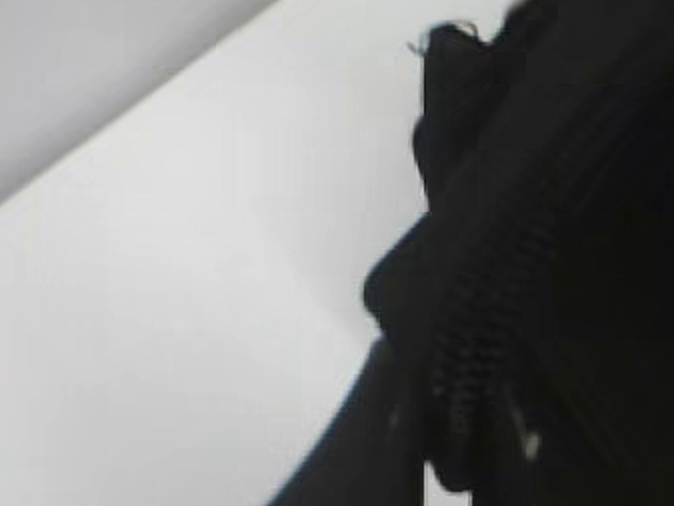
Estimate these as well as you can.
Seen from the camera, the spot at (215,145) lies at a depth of 439 millimetres.
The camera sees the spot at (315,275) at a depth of 372 millimetres.
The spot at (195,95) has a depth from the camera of 463 millimetres.
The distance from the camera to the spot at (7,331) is 395 millimetres.
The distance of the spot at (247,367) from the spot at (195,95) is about 165 millimetres.
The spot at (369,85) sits 437 millimetres from the camera.
